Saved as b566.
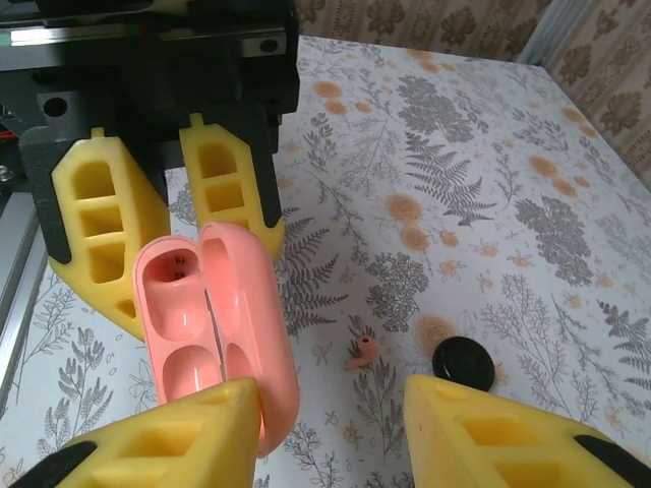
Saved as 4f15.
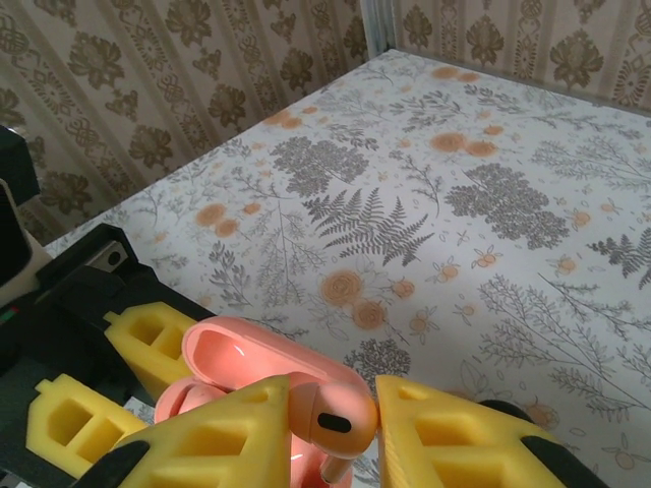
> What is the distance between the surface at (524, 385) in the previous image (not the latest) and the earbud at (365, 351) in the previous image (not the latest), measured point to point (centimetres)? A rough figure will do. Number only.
14
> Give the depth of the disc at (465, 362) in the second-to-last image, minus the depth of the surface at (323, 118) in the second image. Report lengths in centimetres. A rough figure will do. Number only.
-29
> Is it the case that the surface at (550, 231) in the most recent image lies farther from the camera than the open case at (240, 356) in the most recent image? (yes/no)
yes
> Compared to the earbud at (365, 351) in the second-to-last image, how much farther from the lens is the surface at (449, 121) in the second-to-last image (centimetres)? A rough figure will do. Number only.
24
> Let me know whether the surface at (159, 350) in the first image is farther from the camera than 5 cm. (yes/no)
yes
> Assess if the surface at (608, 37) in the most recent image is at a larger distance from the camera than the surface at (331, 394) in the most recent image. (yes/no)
yes
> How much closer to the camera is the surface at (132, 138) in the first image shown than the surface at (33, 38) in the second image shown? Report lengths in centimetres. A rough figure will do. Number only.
36
